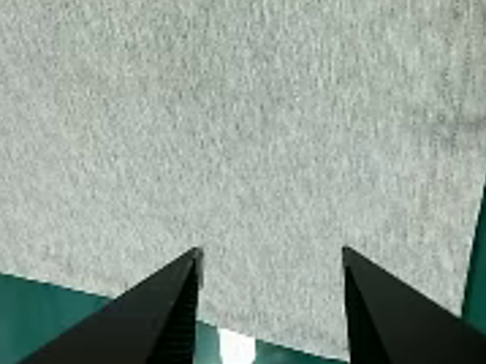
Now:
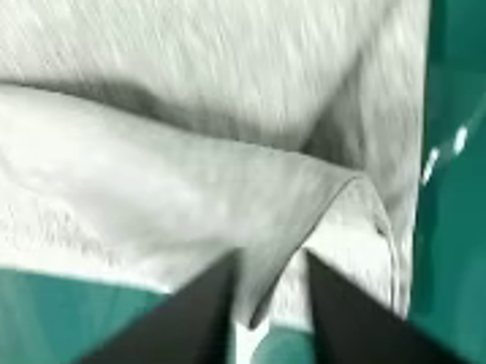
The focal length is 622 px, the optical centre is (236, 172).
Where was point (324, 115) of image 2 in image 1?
moved
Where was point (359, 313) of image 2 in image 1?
on the gripper
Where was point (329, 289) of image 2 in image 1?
on the gripper
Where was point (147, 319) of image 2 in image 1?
on the gripper
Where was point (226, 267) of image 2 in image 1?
on the gripper
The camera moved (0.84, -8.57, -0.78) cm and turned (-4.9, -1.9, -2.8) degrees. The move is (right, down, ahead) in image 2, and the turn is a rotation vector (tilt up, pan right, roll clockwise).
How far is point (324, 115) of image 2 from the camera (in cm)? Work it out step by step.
In image 1: it moved, so can't triangulate
Depth by eye ≈ 22.6 cm
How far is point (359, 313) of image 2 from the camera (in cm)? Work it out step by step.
In image 1: it moves with the camera, so can't triangulate
Depth by eye ≈ 12.2 cm
